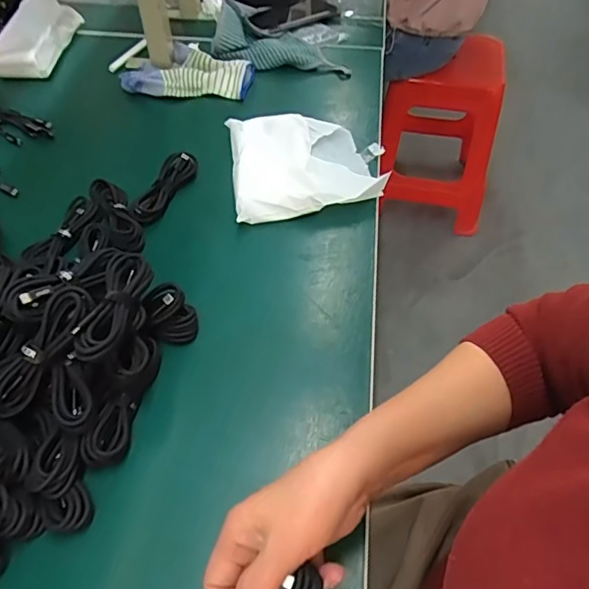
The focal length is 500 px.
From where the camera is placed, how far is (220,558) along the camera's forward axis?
309 mm

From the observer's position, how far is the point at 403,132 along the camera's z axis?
6.031 feet

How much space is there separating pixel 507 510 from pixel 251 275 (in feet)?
1.146

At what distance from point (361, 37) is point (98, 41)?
0.425m

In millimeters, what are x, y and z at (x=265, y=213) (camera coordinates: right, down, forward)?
(-33, -90, 561)

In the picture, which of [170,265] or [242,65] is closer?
[170,265]

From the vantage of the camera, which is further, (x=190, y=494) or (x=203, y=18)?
(x=203, y=18)

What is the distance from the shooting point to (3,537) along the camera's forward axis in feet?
1.135

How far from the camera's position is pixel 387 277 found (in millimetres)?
1497

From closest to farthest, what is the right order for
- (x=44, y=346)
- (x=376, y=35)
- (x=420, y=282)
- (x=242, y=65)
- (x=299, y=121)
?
1. (x=44, y=346)
2. (x=299, y=121)
3. (x=242, y=65)
4. (x=376, y=35)
5. (x=420, y=282)

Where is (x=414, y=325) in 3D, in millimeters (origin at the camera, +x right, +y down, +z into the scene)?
(354, 92, 1484)

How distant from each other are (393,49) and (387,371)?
86.7cm

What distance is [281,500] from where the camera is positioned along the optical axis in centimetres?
29.8

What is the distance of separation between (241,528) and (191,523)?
0.099 metres

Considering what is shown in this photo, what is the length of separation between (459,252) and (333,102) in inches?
44.13

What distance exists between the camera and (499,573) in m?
0.222

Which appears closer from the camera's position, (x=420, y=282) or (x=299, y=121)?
(x=299, y=121)

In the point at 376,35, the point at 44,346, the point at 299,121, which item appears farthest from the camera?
the point at 376,35

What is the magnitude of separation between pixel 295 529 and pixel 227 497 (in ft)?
0.387

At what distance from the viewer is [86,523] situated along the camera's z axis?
0.366 metres

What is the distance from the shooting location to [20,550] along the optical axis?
35.6 centimetres

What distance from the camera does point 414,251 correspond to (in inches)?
65.79

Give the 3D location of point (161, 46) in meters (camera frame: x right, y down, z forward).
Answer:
(-0.196, -0.365, 0.750)
